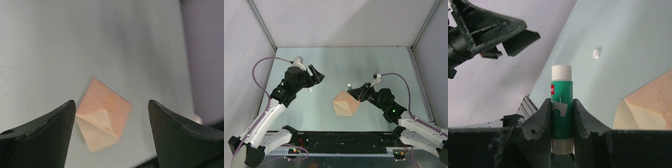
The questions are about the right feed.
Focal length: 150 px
The camera's distance to the glue stick at (561, 94) comes out to 12.1 centimetres.
Between pixel (545, 15) and the glue stick at (561, 94), the distance is 70.1 centimetres.
Of pixel (486, 69) and pixel (660, 32), the lower depth value goes to pixel (660, 32).
The camera's distance to pixel (632, 134) comes out to 3.3 centimetres.
Along the camera's viewing axis, pixel (545, 15) is 73.1 centimetres out.
Taking pixel (671, 108) as the reference, pixel (639, 93) is farther away by 5.8 centimetres.
Taking depth into account, pixel (660, 32) and pixel (639, 93) are 15.0 centimetres apart.
